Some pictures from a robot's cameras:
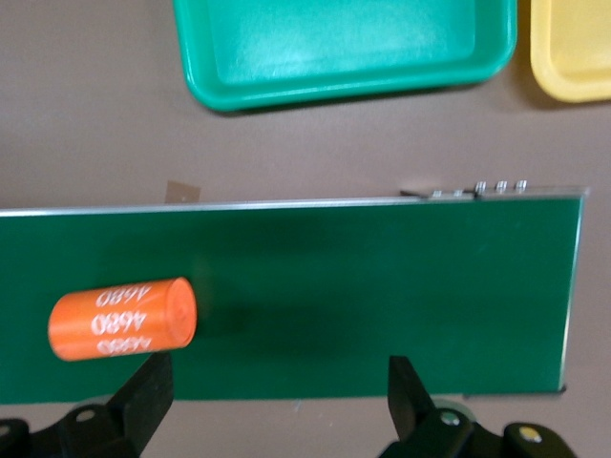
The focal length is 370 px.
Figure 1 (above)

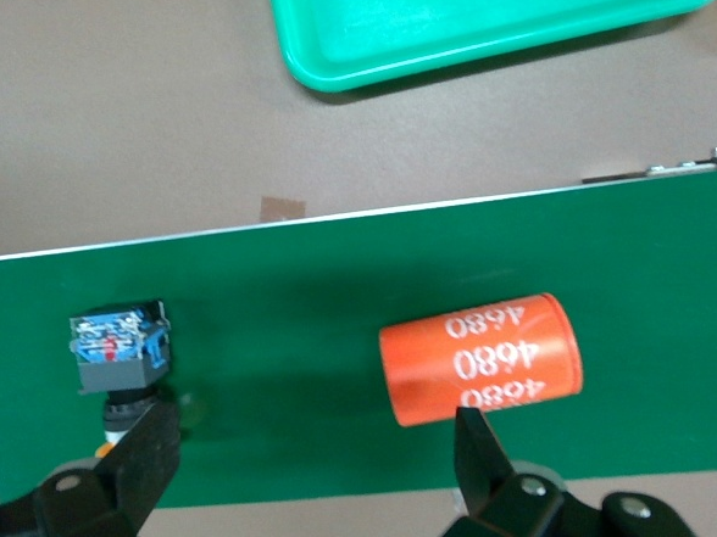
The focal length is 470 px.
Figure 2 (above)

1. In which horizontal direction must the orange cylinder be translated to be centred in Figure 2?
left
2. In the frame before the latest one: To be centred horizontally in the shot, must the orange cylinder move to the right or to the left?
right
